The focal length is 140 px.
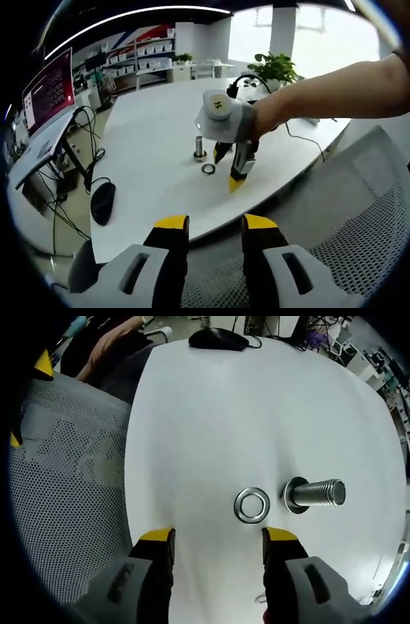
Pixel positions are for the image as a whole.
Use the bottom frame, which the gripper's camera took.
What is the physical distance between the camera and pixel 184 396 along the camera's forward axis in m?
0.157

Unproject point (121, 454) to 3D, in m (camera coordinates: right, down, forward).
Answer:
(-0.139, -0.024, 0.169)

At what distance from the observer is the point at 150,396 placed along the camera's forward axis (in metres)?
0.160

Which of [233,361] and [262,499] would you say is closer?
[262,499]

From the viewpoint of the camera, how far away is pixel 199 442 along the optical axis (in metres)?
0.145

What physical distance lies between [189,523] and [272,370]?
25.8 cm

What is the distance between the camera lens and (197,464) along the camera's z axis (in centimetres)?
14.1

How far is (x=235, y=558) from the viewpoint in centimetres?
12.3

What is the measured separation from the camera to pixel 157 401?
158 mm

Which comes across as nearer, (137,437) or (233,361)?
(137,437)

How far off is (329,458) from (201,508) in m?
0.183

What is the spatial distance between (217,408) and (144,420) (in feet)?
0.313

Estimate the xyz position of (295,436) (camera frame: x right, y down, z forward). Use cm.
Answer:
(10.3, -4.3, 14.4)

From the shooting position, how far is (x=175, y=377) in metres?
0.166

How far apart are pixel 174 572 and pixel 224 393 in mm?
230

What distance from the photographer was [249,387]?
15.8 centimetres

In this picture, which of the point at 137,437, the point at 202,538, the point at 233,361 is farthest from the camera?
the point at 233,361
